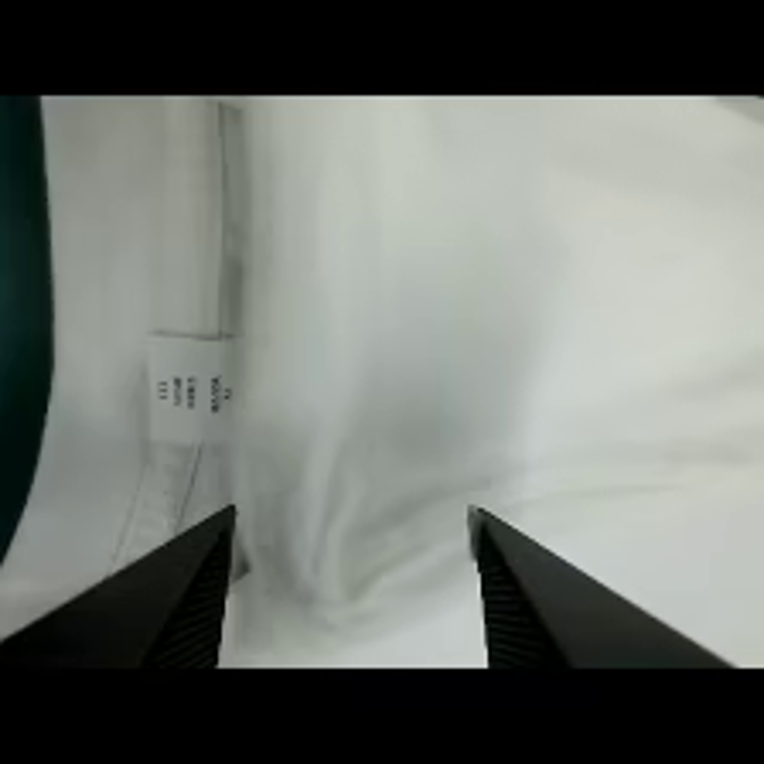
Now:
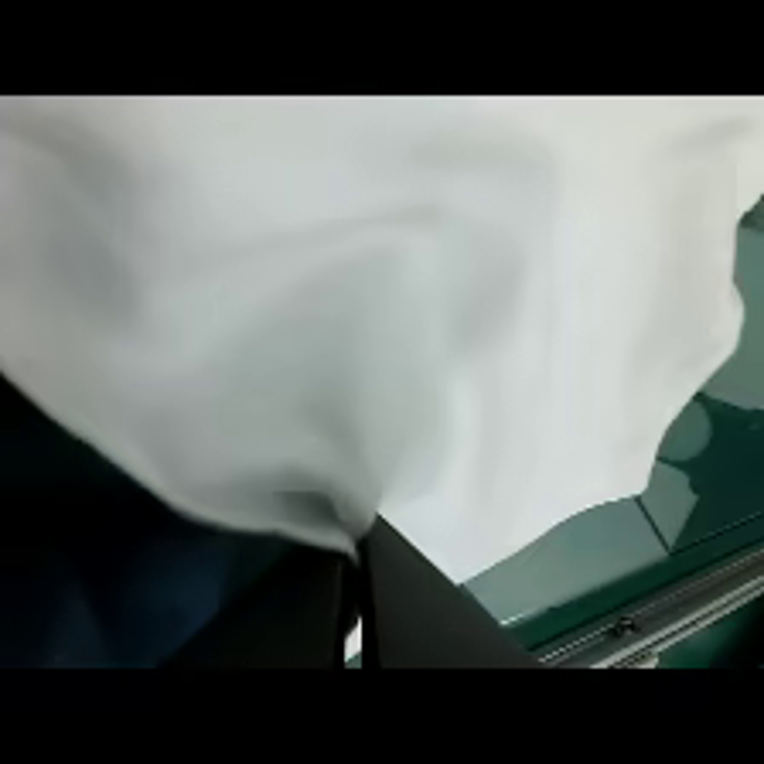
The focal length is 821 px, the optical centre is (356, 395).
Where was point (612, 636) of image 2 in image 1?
out of view
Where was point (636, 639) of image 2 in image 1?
out of view
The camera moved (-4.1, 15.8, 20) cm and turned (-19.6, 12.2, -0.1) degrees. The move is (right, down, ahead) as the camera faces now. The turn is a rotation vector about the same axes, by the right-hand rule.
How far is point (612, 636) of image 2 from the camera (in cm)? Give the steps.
In image 1: out of view, so can't triangulate
Estimated depth: about 37.8 cm
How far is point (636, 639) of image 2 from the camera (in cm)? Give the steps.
In image 1: out of view, so can't triangulate
Estimated depth: about 38.7 cm
